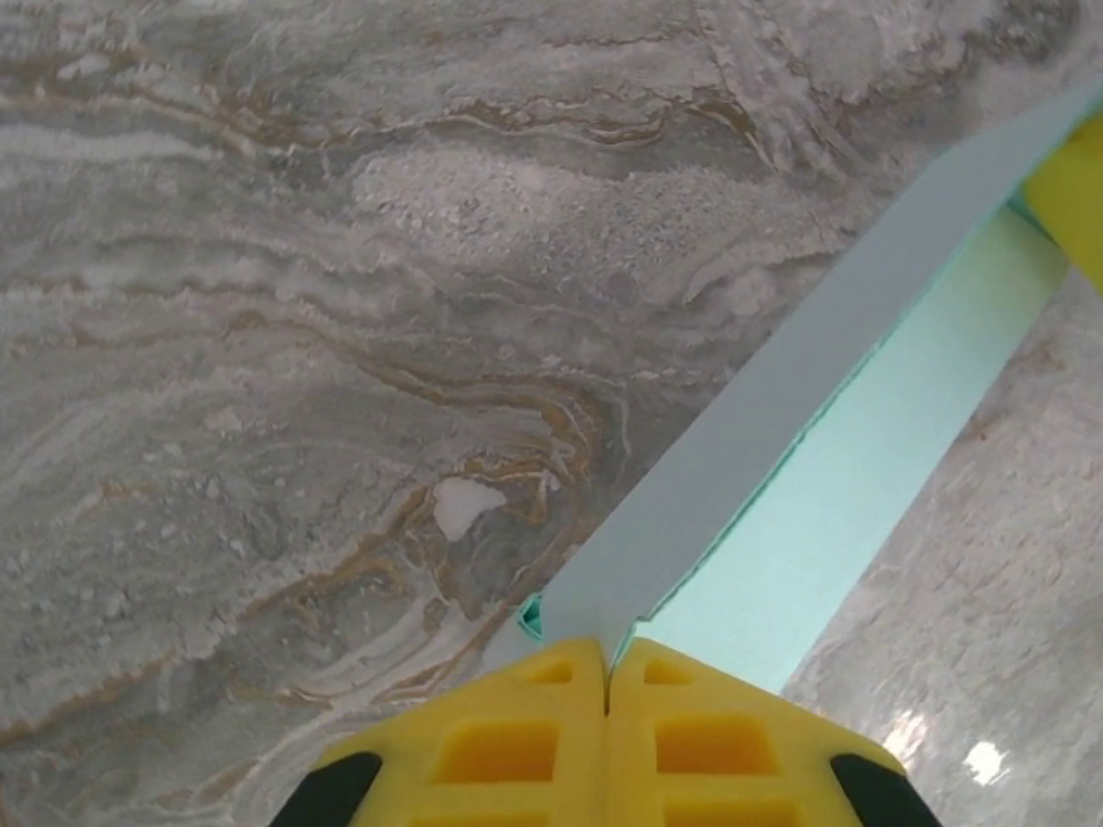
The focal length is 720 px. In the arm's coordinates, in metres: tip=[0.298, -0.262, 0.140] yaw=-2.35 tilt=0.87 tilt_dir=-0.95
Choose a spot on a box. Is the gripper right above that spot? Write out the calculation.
Box: pixel (860, 465)
Going straight down, the gripper lands at: (515, 703)
Error right in the image ≈ 0.053 m
Error up in the image ≈ 0.040 m
Image right, in the arm's axes = (cos(yaw), sin(yaw)) = (cos(-2.35), sin(-2.35)) = (-0.703, -0.711)
Image up, in the arm's axes = (-sin(yaw), cos(yaw)) = (0.711, -0.703)
Move = error right × image right + error up × image up = 0.053 × (-0.703, -0.711) + 0.040 × (0.711, -0.703) = (-0.009, -0.066) m
Target = tip + move = (0.298, -0.262) + (-0.009, -0.066) = (0.289, -0.328) m
Length of the move = √((-0.009)² + (-0.066)²) = 0.067 m
Lined up (within 0.02 m)? 0.067 ≥ 0.02, so no
